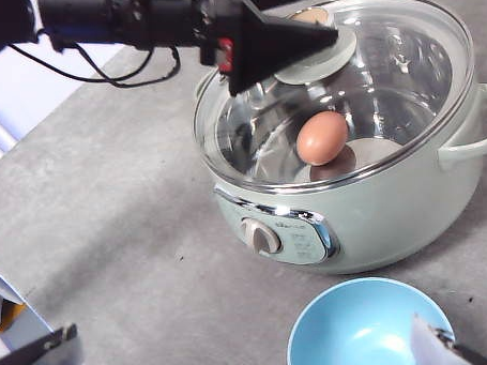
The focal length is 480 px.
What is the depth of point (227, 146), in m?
0.446
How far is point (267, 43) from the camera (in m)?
0.352
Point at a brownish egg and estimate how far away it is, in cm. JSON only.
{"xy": [322, 137], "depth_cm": 45.1}
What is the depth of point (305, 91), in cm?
48.8
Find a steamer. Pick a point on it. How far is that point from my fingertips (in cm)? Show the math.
Where the fingertips would meet: pixel (251, 336), depth ~ 13.4 cm
Steamer: pixel (382, 223), depth ~ 37.1 cm
Forward = object depth - fingertip depth = 37.1 - 13.4 = 23.7 cm
Right of the fingertips ~ 10.1 cm
Down from the fingertips ~ -4.2 cm
Total distance = sqrt(forward**2 + right**2 + down**2) = sqrt(23.7**2 + 10.1**2 + (-4.2)**2) = 26.1 cm
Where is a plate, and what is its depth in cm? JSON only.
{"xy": [356, 359], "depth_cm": 39.2}
